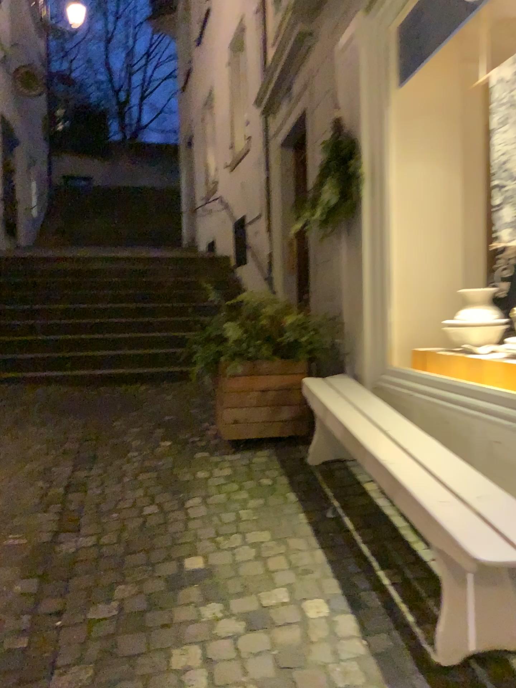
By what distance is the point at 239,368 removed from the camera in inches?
132

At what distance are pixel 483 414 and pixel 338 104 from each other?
231 centimetres

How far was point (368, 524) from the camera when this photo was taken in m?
2.41

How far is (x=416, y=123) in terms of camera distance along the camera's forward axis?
10.1ft

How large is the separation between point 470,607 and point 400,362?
150cm

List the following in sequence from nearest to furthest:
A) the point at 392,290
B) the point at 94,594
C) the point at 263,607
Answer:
the point at 263,607
the point at 94,594
the point at 392,290

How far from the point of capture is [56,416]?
164 inches

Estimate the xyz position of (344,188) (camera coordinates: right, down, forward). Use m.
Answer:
(0.49, -0.83, 3.19)

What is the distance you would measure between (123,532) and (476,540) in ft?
5.20

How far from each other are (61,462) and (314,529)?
166 centimetres

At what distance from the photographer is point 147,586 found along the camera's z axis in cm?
209

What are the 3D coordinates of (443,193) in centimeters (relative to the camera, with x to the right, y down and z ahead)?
(102, -78, 310)

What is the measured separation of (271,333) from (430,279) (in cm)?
96

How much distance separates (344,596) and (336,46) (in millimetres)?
3177

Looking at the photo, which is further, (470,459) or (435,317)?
(435,317)

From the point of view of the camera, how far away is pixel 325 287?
3623 millimetres

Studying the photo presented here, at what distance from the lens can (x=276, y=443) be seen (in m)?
3.45

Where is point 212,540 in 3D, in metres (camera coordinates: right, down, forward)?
(-0.19, 0.85, 2.37)

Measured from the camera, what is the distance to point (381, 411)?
2.53 metres

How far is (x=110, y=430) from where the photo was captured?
12.7 feet

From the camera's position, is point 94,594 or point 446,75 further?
point 446,75

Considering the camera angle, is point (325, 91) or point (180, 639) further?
point (325, 91)

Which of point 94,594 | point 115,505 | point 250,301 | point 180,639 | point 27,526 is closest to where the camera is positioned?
point 180,639
